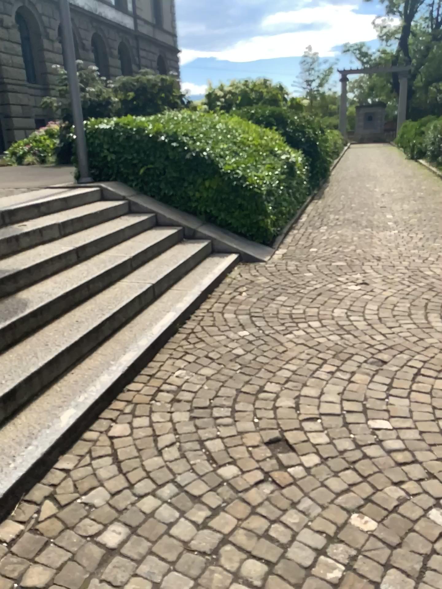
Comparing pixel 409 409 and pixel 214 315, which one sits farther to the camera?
pixel 214 315

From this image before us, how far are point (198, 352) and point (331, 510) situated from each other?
1658 millimetres

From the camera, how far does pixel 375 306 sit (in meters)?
4.18

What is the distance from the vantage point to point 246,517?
1.89 meters

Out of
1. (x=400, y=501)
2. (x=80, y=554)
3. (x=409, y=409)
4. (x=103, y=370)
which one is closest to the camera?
(x=80, y=554)

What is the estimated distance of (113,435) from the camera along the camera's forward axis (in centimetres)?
242

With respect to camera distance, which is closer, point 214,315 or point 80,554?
point 80,554

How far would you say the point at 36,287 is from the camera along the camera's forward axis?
3416 mm

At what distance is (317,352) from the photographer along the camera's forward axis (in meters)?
3.36

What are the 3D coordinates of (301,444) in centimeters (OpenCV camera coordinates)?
(40, 76, 235)

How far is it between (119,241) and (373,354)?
268 centimetres

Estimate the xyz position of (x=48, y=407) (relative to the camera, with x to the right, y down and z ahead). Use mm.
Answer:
(-887, 616, 2490)

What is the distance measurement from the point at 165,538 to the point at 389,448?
1.12 m

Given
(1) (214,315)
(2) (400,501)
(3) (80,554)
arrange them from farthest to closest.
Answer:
1. (1) (214,315)
2. (2) (400,501)
3. (3) (80,554)

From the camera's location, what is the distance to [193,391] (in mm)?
2861

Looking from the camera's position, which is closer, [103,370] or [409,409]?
[409,409]

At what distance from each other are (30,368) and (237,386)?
1.19 metres

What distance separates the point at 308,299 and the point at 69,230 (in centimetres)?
233

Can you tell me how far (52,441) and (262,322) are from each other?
209 cm

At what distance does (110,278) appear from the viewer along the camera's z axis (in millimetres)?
4016

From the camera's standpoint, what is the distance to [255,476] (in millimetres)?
2127

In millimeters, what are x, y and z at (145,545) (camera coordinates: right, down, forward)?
(-276, 949, 1776)

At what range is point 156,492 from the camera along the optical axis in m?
2.05
